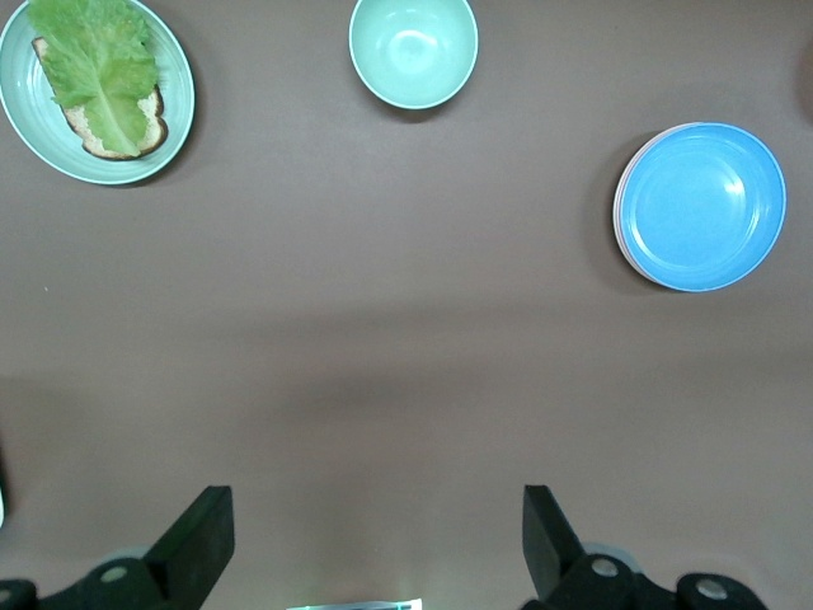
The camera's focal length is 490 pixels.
Tell me if the blue dish at column 701, row 207 would slide into a 0.11 m opening without touching the sides. True or false? -> False.
How far from the camera would you say the blue dish at column 701, row 207 is? In m, please. Digits only. -> 0.606
